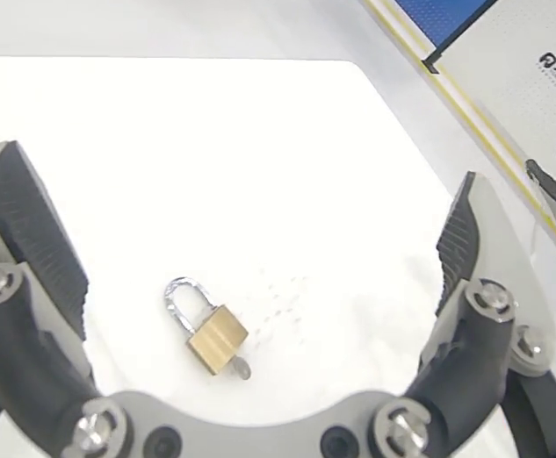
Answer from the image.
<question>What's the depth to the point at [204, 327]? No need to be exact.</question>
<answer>34cm</answer>
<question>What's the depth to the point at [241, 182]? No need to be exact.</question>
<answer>45cm</answer>
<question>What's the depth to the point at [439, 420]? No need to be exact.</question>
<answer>7cm</answer>
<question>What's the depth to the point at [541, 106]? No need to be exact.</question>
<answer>254cm</answer>
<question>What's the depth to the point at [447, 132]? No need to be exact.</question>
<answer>257cm</answer>
